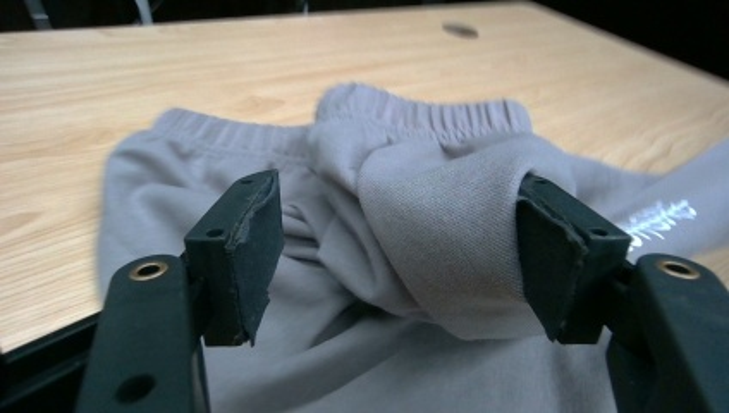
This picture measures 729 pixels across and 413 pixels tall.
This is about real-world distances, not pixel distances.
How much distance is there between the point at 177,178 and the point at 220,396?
13.2 centimetres

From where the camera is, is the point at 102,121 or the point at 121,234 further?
the point at 102,121

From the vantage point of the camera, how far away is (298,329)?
15.2 centimetres

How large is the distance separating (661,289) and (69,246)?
22.1cm

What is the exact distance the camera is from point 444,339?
0.163 m

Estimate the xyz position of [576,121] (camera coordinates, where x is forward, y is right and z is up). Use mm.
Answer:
(355, 205, 81)

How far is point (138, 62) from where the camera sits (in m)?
0.314

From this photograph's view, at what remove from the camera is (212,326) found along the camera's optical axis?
77mm

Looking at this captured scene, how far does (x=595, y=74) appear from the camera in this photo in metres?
0.462

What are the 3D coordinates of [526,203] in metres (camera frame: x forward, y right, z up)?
(0.087, 0.039, 0.000)

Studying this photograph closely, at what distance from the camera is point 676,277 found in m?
0.065

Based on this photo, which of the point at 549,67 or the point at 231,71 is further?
the point at 549,67

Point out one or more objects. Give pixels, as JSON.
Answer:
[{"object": "waistband", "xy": [430, 117]}, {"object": "grey fabric", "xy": [447, 233]}]

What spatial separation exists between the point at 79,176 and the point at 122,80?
0.392ft

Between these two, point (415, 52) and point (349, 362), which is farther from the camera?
point (415, 52)

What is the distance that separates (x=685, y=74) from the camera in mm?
519

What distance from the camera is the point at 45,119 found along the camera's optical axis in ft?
0.793

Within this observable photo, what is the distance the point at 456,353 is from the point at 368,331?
4.0 centimetres
